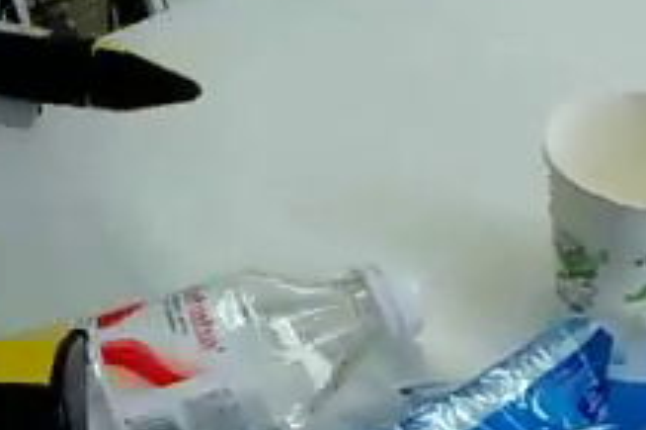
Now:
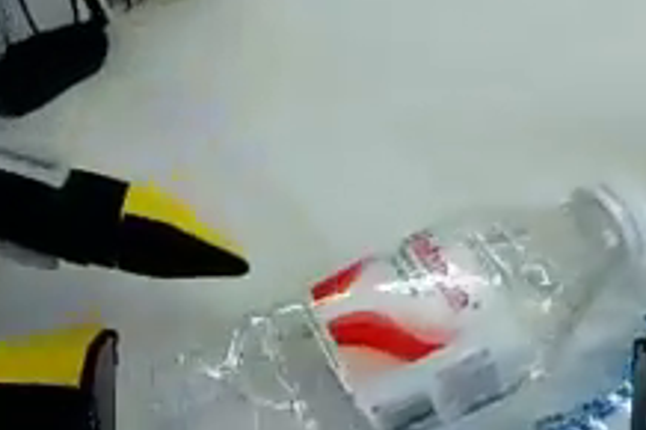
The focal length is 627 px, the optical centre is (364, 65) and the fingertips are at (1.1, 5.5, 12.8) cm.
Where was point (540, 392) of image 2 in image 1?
out of view
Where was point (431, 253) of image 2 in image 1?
[196, 302]
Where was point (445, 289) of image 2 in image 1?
[198, 332]
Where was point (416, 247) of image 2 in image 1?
[186, 295]
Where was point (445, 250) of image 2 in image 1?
[208, 301]
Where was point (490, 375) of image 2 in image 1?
[234, 414]
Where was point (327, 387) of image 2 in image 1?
[93, 397]
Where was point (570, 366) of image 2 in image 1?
[327, 421]
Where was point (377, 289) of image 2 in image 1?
[146, 324]
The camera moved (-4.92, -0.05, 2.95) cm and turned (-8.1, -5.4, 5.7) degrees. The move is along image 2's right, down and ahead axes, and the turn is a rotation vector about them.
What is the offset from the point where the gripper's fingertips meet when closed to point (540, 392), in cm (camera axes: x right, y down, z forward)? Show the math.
Same point in image 1: out of view, so can't triangulate
Estimated depth ≈ 17.2 cm
Right of the camera ≈ 5.5 cm
Down from the camera ≈ 10.3 cm
From the fingertips = (right, down, depth) − fingertips = (5.5, 10.3, 17.2) − (1.1, 5.5, 12.8) = (4.4, 4.8, 4.4) cm
If I closed now, would that point be between the fingertips? no
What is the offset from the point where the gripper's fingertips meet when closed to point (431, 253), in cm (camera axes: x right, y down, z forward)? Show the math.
Same point in image 1: (196, 302)
Lens distortion: too large to triangulate
Estimated depth ≈ 17.6 cm
Right of the camera ≈ 1.9 cm
Down from the camera ≈ 5.5 cm
From the fingertips = (right, down, depth) − fingertips = (1.9, 5.5, 17.6) − (1.1, 5.5, 12.8) = (0.8, 0.0, 4.8) cm
If I closed now, would that point be between the fingertips? no
